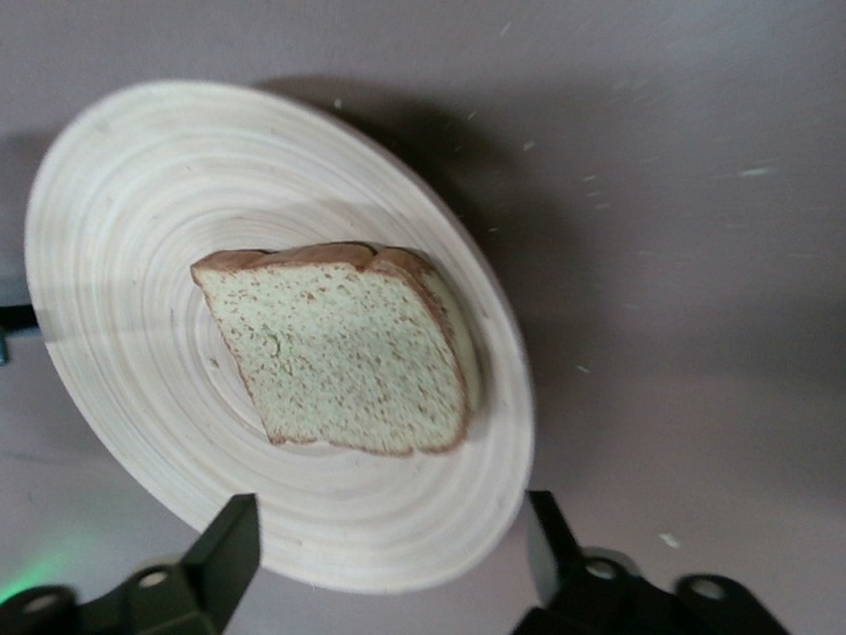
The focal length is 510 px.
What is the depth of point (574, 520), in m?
0.287
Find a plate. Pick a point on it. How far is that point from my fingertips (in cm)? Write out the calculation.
Where the fingertips would meet: at (392, 506), depth ~ 16.4 cm
Plate: at (172, 172), depth ~ 24.3 cm
Forward = object depth - fingertip depth = 24.3 - 16.4 = 7.9 cm
Right of the fingertips ~ -11.1 cm
Down from the fingertips ~ -13.0 cm
Distance = sqrt(forward**2 + right**2 + down**2) = sqrt(7.9**2 + (-11.1)**2 + (-13.0)**2) = 18.8 cm
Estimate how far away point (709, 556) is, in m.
0.265
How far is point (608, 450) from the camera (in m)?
0.259
